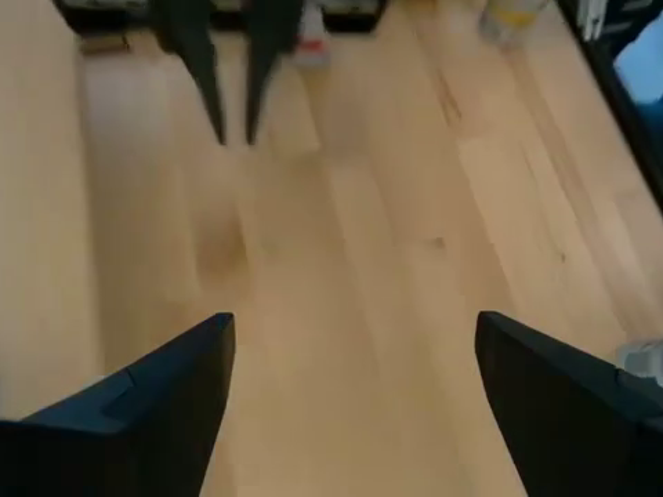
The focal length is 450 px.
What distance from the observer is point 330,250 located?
1.395ft

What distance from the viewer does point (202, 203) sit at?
1.402 feet

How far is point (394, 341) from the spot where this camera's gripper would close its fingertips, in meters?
0.31

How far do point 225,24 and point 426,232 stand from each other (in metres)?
0.32

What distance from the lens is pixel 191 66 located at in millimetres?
236

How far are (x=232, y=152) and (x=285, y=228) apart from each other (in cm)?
9.7

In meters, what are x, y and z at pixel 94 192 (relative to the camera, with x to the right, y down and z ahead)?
(-0.229, -0.054, 0.419)

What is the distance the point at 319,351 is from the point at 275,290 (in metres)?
0.07

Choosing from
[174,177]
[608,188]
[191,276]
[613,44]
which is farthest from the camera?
[613,44]

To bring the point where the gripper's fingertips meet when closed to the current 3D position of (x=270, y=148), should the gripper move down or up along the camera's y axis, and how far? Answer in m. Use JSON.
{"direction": "up", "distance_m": 0.122}

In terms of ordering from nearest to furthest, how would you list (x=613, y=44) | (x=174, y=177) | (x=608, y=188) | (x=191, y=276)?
(x=191, y=276) < (x=174, y=177) < (x=608, y=188) < (x=613, y=44)

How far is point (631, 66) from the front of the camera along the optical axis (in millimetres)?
536

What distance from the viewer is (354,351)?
39.8 cm

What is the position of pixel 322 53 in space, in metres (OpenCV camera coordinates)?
(-0.010, -0.206, 0.473)

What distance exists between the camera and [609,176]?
19.02 inches

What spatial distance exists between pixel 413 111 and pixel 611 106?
228 mm

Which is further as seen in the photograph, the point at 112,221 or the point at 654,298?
the point at 654,298

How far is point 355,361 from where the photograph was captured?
39.6 centimetres

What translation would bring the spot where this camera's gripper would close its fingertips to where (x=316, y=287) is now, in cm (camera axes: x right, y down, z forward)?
(-1.8, 1.6, 30.3)

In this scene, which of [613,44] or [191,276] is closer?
[191,276]

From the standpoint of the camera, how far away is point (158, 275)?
0.40 m

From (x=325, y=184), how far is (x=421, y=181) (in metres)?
0.10

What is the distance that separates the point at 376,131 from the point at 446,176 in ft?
0.28

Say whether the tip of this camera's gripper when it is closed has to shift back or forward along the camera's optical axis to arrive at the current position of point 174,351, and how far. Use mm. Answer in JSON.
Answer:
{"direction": "back", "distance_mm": 28}

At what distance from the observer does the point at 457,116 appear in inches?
19.18

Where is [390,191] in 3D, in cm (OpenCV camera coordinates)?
(5.8, -5.7, 45.1)

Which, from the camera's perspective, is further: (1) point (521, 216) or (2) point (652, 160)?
(2) point (652, 160)
